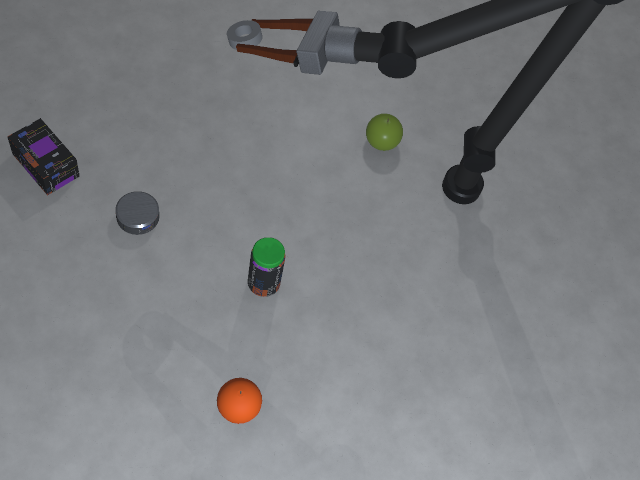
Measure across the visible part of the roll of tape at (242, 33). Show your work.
Actual size ≈ 6.0 cm
Edges: (227, 37), (260, 30)
Apparent size = √((260 − 227)² + (37 − 30)²) = 34 px
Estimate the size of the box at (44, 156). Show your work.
Actual size ≈ 14.2 cm
Edges: (21, 129), (67, 183)
Apparent size = √((67 − 21)² + (183 − 129)²) = 71 px
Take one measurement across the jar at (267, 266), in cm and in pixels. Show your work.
Actual size ≈ 6.1 cm
Edges: (250, 263), (282, 270)
Apparent size = √((282 − 250)² + (270 − 263)²) = 33 px
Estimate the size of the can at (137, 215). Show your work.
Actual size ≈ 8.9 cm
Edges: (137, 191), (137, 234)
Apparent size = 234 − 191 = 43 px
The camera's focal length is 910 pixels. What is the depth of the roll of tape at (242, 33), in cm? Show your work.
Depth = focal length × actual size / apparent size = 910 × 6.0 / 34 = 160.6 cm
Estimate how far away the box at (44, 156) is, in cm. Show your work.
Depth = focal length × actual size / apparent size = 910 × 14.2 / 71 = 182.0 cm
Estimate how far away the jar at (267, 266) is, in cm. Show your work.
Depth = focal length × actual size / apparent size = 910 × 6.1 / 33 = 168.2 cm
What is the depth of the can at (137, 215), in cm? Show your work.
Depth = focal length × actual size / apparent size = 910 × 8.9 / 43 = 188.3 cm
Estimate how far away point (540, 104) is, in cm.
210.9
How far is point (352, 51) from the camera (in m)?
1.529
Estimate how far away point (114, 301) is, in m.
1.735
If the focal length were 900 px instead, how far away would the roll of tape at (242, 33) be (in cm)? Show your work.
Depth = focal length × actual size / apparent size = 900 × 6.0 / 34 = 158.8 cm
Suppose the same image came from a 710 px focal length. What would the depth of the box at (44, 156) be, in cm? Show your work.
Depth = focal length × actual size / apparent size = 710 × 14.2 / 71 = 142.0 cm
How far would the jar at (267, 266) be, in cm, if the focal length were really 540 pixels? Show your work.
Depth = focal length × actual size / apparent size = 540 × 6.1 / 33 = 99.8 cm
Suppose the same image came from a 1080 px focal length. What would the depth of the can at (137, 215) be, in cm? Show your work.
Depth = focal length × actual size / apparent size = 1080 × 8.9 / 43 = 223.5 cm
